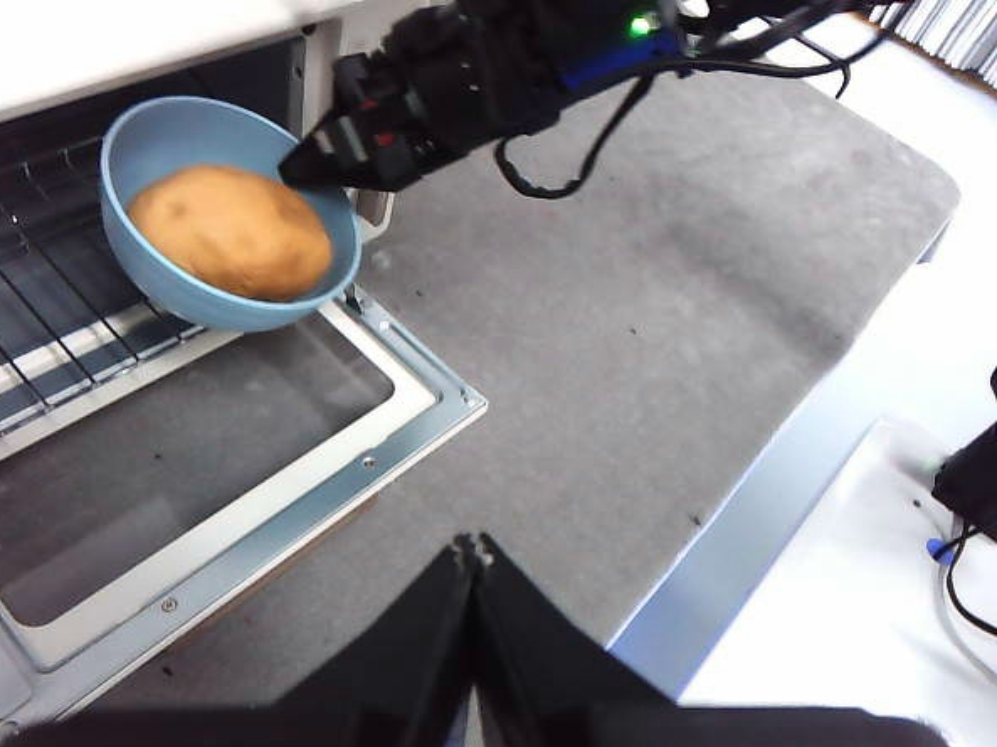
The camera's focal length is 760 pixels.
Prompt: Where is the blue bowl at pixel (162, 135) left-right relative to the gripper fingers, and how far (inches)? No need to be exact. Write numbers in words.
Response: six inches to the left

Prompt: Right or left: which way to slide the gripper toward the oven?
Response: left

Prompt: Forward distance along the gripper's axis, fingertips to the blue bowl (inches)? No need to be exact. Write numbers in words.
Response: twelve inches

